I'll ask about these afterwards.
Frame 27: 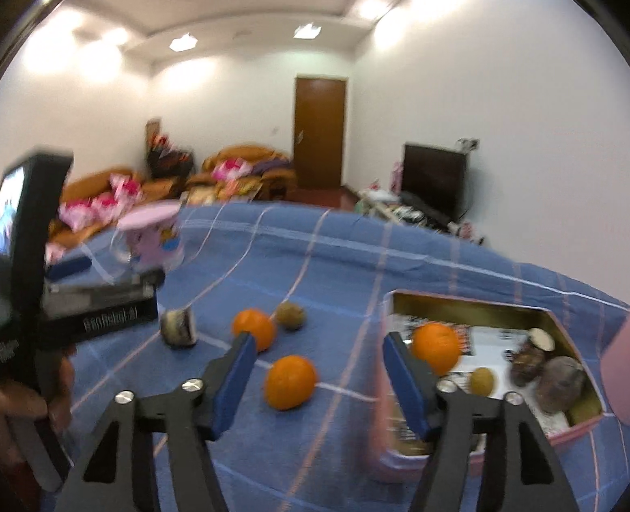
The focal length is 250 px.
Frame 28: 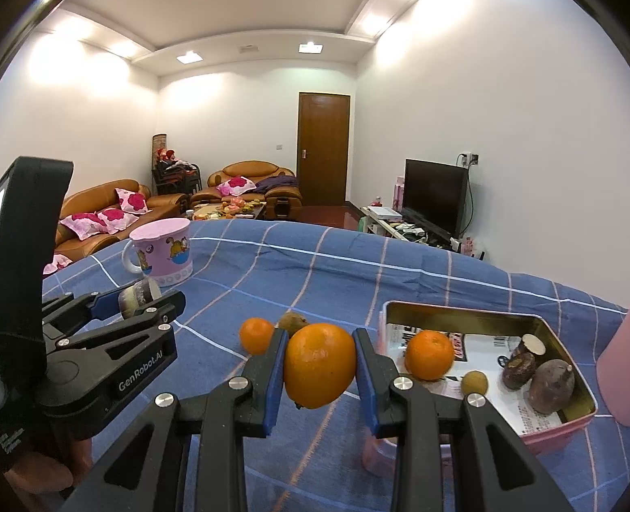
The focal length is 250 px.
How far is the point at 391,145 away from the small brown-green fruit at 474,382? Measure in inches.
112.8 inches
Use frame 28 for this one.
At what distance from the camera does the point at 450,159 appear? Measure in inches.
61.2 inches
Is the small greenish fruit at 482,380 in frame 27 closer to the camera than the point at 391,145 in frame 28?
Yes
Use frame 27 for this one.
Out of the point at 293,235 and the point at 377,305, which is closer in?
The point at 377,305
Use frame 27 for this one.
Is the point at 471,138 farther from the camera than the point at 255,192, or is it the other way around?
The point at 255,192
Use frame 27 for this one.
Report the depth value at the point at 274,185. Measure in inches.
123.2 inches
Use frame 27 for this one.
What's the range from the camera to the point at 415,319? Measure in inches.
8.7 inches
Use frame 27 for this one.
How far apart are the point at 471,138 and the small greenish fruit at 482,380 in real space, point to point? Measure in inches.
65.3 inches
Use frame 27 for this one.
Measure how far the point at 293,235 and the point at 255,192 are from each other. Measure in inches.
77.8 inches
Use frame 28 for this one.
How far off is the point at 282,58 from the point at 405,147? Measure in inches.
117.7 inches
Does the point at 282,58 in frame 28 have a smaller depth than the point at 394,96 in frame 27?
No
